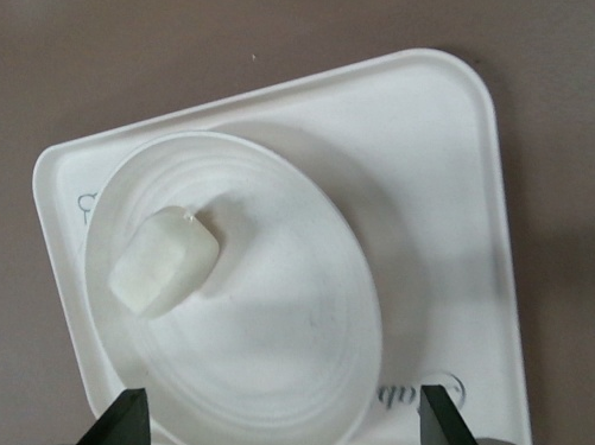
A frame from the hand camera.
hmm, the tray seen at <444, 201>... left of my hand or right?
right
